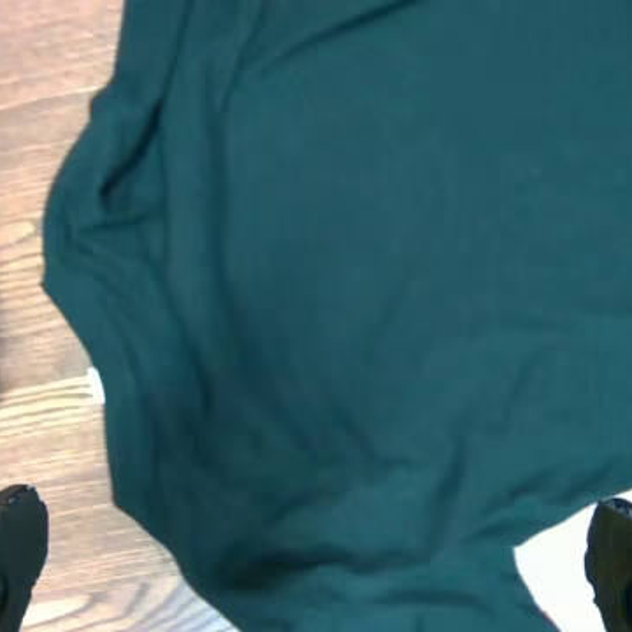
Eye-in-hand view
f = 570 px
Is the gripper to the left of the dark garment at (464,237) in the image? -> Yes
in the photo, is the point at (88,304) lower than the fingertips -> No
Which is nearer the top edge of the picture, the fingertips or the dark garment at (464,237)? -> The dark garment at (464,237)
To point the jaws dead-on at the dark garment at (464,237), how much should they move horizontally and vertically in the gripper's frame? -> Right 11.0 centimetres, down 6.5 centimetres
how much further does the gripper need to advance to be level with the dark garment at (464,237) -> About 34.6 centimetres
